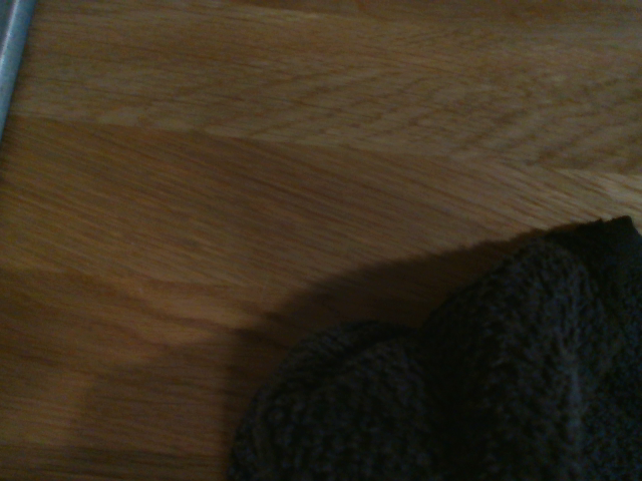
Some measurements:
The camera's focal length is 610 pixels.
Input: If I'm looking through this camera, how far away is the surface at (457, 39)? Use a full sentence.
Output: The camera is separated from the surface at (457, 39) by 9 inches.
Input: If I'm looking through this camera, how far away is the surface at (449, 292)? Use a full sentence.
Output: The camera is separated from the surface at (449, 292) by 8 inches.
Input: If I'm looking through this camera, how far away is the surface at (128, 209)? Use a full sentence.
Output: The camera is separated from the surface at (128, 209) by 8 inches.
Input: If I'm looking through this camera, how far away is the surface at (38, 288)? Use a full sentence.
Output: The camera is separated from the surface at (38, 288) by 7 inches.
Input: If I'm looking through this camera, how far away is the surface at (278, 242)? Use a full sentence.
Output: The camera is separated from the surface at (278, 242) by 8 inches.
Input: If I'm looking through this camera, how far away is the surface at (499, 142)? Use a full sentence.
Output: The camera is separated from the surface at (499, 142) by 8 inches.
